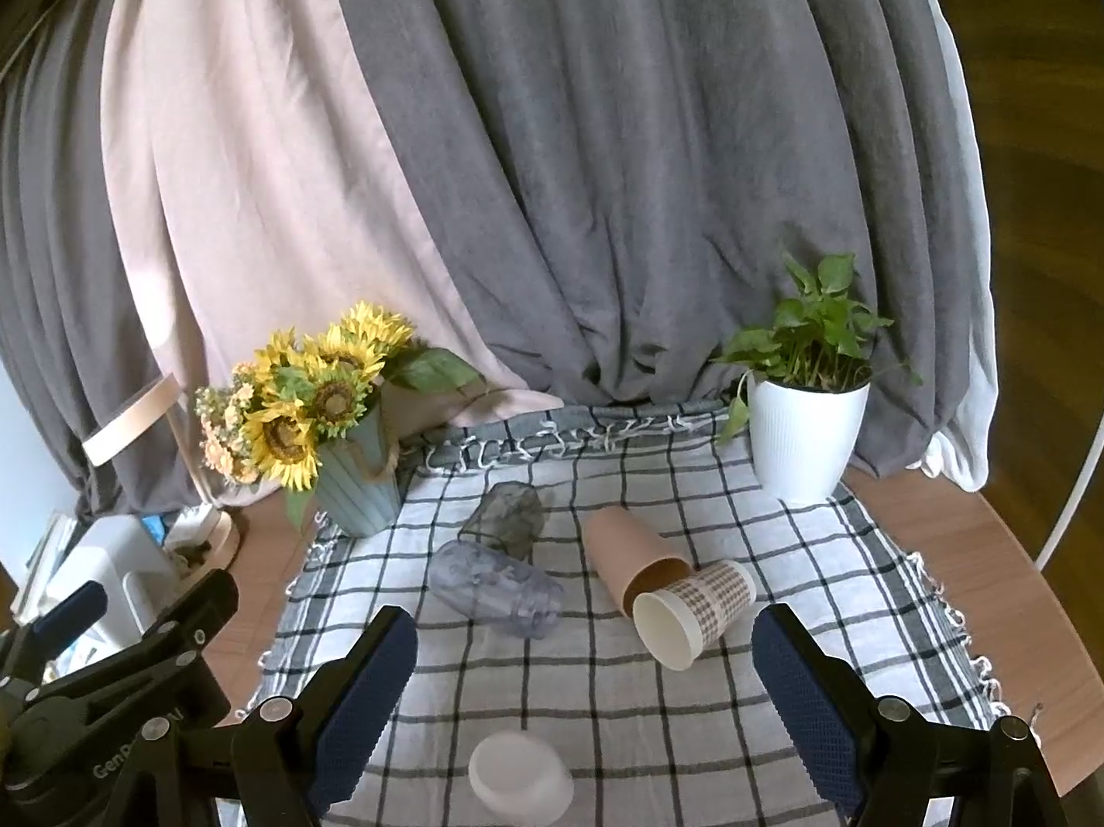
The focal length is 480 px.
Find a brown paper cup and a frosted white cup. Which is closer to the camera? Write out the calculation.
Brown paper cup: pixel (634, 562), depth ≈ 39.8 cm
Frosted white cup: pixel (518, 775), depth ≈ 26.6 cm
Depths: 26.6 < 39.8
Closer: frosted white cup
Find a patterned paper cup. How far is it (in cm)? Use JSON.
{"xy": [682, 618], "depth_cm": 34.6}
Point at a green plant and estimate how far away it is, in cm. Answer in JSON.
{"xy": [815, 345], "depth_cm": 46.3}
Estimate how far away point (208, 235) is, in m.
0.416
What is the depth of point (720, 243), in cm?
53.9
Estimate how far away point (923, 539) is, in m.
0.439
